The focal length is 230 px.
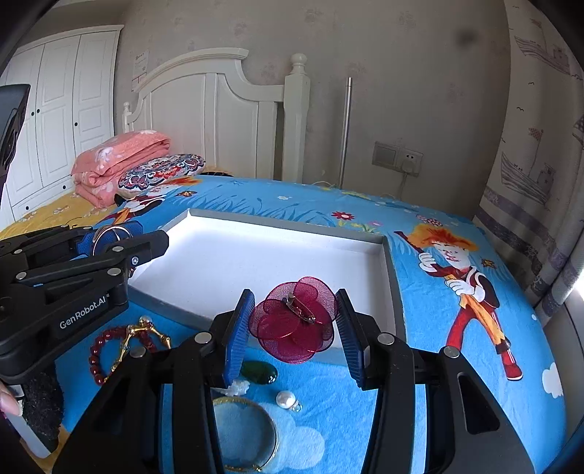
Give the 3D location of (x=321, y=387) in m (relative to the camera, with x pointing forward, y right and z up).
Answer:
(0.144, 0.021, -0.111)

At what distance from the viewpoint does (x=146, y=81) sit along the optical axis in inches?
36.40

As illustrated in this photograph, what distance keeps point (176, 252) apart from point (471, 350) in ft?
1.207

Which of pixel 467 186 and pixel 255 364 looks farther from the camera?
pixel 467 186

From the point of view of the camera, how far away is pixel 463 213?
0.648 m

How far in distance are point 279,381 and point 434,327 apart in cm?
16.4

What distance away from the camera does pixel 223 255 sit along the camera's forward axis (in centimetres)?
26.9

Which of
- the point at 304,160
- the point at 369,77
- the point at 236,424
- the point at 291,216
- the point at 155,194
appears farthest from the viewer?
the point at 304,160

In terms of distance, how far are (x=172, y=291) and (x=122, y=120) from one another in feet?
6.237

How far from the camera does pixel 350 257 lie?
10.94 inches

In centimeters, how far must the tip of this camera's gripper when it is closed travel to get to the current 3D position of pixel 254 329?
3.7

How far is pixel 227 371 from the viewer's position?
0.061 meters

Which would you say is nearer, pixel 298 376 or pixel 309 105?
pixel 298 376

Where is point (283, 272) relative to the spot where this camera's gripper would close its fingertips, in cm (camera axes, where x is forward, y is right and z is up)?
(12.1, -1.3, 0.1)

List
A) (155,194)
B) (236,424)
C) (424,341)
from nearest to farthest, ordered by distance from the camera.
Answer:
(236,424) → (424,341) → (155,194)

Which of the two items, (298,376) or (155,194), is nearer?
(298,376)

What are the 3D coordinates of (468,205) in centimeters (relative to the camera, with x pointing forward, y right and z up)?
(62.5, 62.9, 13.0)

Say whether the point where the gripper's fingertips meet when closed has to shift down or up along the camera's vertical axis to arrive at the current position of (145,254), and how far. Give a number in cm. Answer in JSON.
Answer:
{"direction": "up", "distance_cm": 2.8}

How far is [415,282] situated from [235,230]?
0.250 meters

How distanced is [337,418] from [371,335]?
0.103 m

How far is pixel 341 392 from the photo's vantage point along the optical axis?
0.458 ft

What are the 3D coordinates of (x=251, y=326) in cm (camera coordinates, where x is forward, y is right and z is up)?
(9.9, -2.0, -4.0)

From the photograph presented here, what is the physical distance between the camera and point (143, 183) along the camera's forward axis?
0.631m

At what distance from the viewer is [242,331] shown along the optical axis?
3.45 inches

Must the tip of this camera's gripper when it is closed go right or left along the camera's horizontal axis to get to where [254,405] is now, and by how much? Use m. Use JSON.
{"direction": "left", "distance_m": 0.028}

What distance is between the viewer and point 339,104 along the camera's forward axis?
687mm

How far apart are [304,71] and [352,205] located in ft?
1.907
